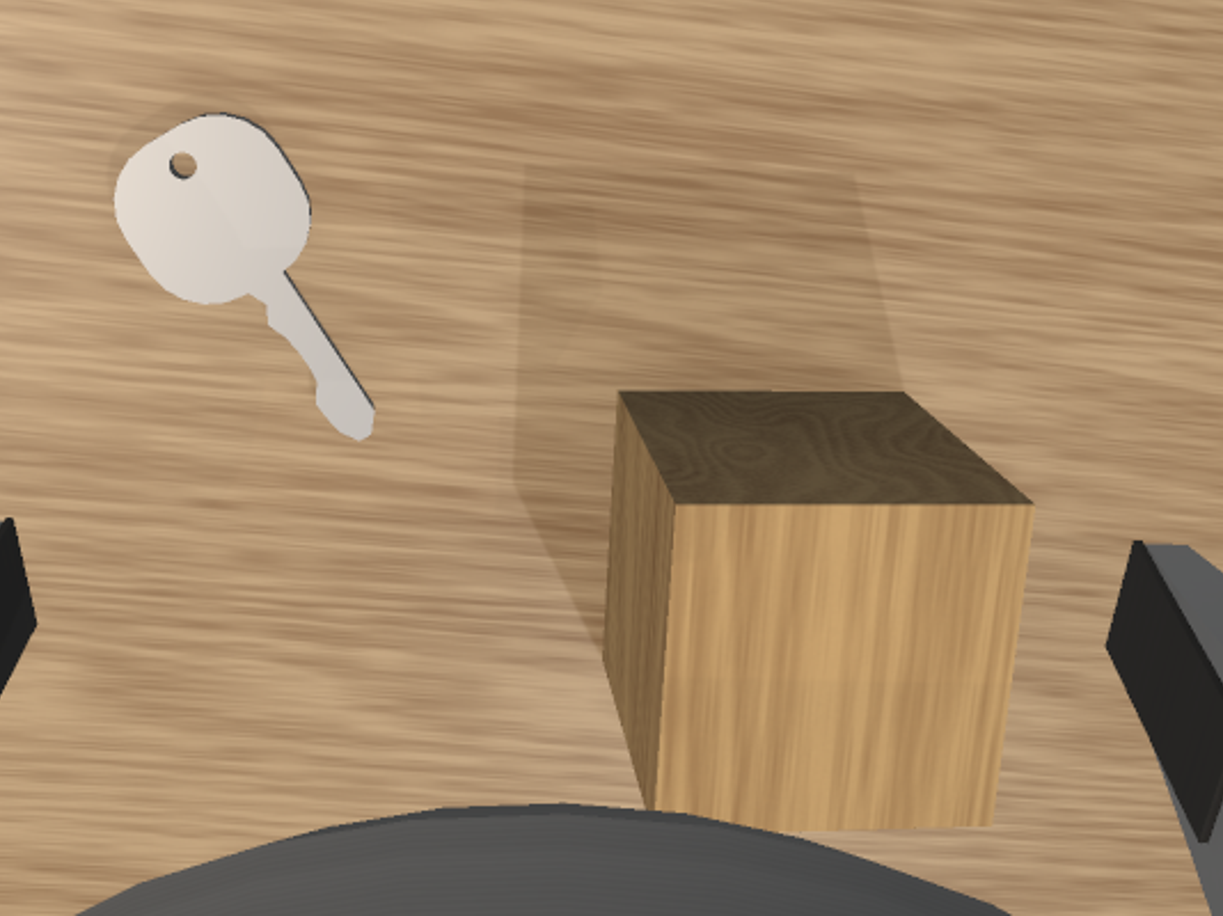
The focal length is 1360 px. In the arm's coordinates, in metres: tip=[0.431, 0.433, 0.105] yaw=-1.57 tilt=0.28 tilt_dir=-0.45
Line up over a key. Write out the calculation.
Key: pixel (234, 239)
Where the gripper would land: (497, 319)
Error right in the picture ≈ -0.040 m
Error up in the picture ≈ 0.014 m
Picture right, in the arm's axes = (cos(yaw), sin(yaw)) = (cos(-1.57), sin(-1.57)) = (0.001, -1.000)
Picture up, in the arm's axes = (-sin(yaw), cos(yaw)) = (1.000, 0.001)
Move = error right · picture right + error up · picture up = -0.040 · (0.001, -1.000) + 0.014 · (1.000, 0.001) = (0.014, 0.040) m
Goal = tip + move = (0.431, 0.433) + (0.014, 0.040) = (0.445, 0.473) m
Length of the move = √(0.014² + 0.040²) = 0.042 m
Lined up already (within 0.02 m)? 0.042 ≥ 0.02, so no
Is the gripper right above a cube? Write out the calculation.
Cube: pixel (811, 610)
Where the gripper would land: (497, 319)
Error right in the picture ≈ 0.038 m
Error up in the picture ≈ -0.028 m
Picture right, in the arm's axes = (cos(yaw), sin(yaw)) = (cos(-1.57), sin(-1.57)) = (0.001, -1.000)
Picture up, in the arm's axes = (-sin(yaw), cos(yaw)) = (1.000, 0.001)
Move = error right · picture right + error up · picture up = 0.038 · (0.001, -1.000) + (-0.028) · (1.000, 0.001) = (-0.028, -0.038) m
Goal = tip + move = (0.431, 0.433) + (-0.028, -0.038) = (0.403, 0.395) m
Length of the move = √((-0.028)² + (-0.038)²) = 0.047 m
Lined up (within 0.02 m)? 0.047 ≥ 0.02, so no
